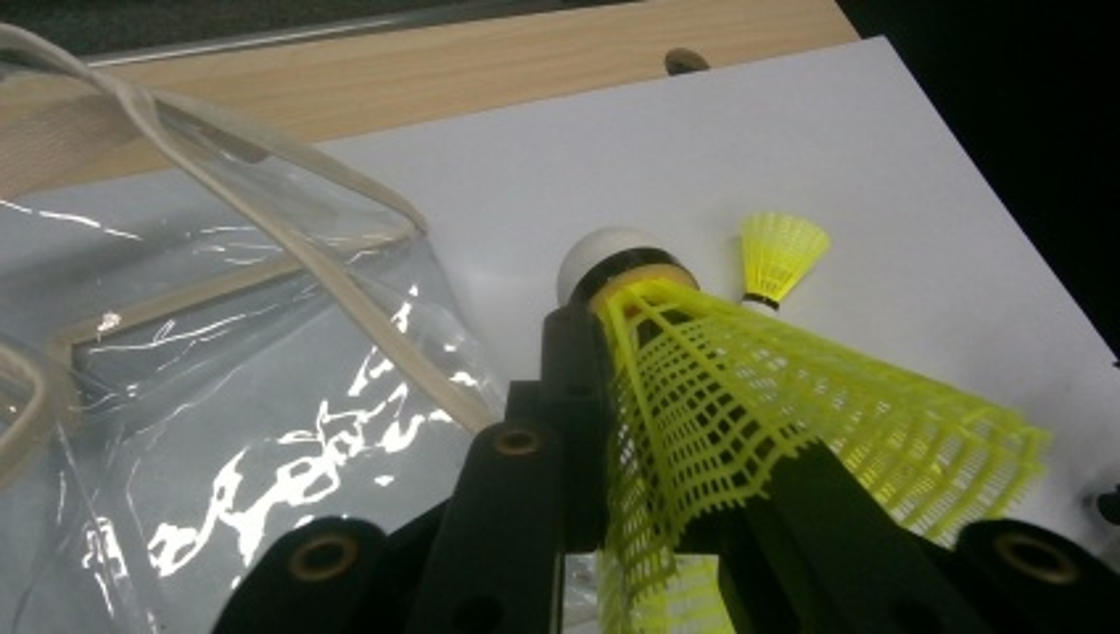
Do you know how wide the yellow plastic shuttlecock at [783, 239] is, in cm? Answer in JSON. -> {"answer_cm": 5.2}
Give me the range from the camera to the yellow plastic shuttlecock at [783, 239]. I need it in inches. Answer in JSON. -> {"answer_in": 15.8}
